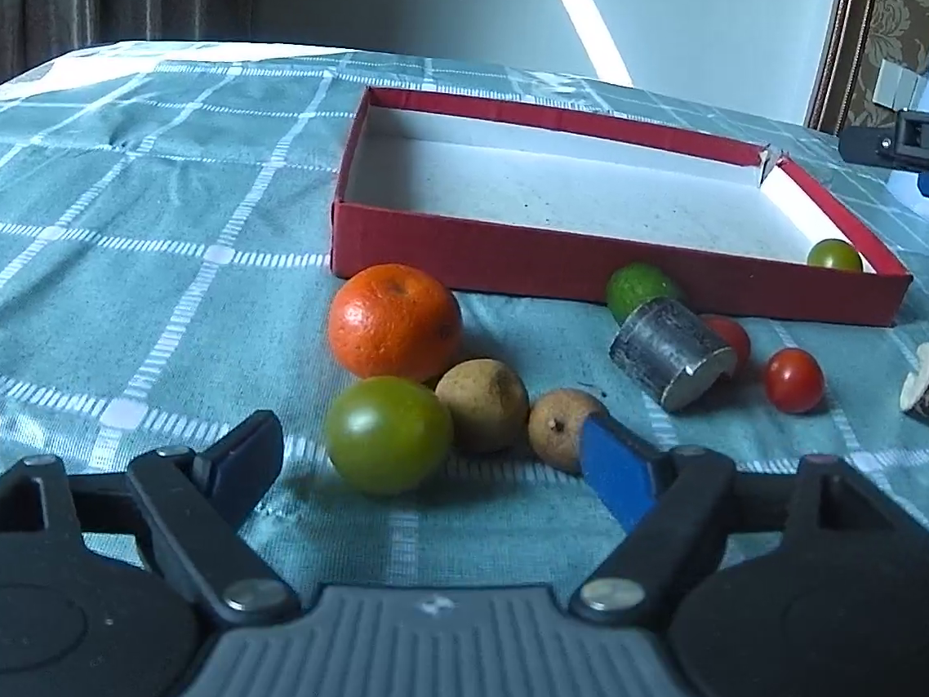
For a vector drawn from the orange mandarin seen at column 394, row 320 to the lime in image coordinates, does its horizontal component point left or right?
Right
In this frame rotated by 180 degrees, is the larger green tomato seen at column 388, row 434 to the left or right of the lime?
Right
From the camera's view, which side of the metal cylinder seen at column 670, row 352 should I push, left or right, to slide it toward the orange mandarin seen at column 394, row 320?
Right
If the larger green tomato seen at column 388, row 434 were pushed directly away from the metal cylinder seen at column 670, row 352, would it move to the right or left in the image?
Left
